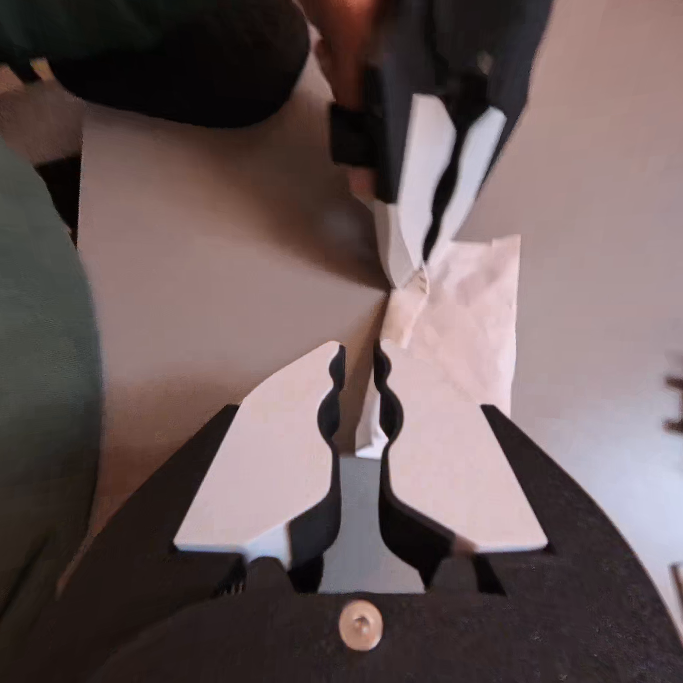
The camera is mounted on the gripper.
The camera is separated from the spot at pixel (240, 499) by 2.7 inches.
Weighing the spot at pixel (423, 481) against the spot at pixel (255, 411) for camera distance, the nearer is the spot at pixel (423, 481).
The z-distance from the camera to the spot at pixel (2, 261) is 7.3 inches.
